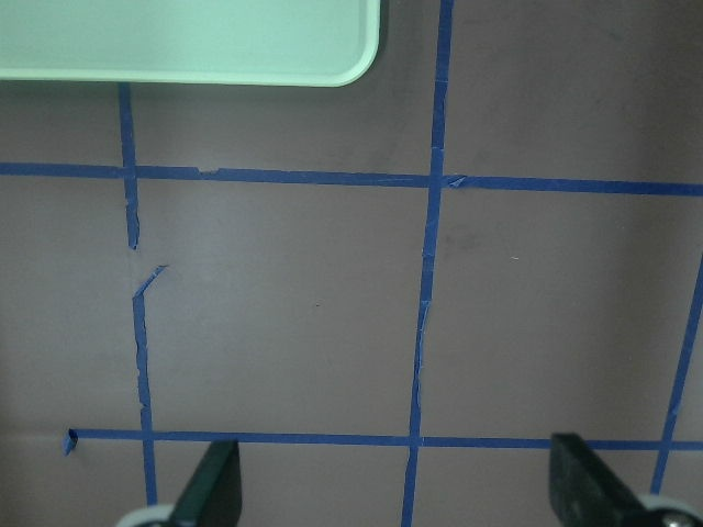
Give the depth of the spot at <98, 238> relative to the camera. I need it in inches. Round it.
16 inches or so.
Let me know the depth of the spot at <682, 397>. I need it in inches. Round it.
18 inches or so.
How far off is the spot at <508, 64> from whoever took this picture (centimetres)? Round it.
Roughly 39 centimetres from the viewpoint.
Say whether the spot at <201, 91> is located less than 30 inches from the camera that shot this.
Yes.
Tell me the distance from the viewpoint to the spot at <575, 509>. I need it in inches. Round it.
5 inches or so.
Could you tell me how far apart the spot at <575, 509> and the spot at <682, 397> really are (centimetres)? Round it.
I'd say 42 centimetres.
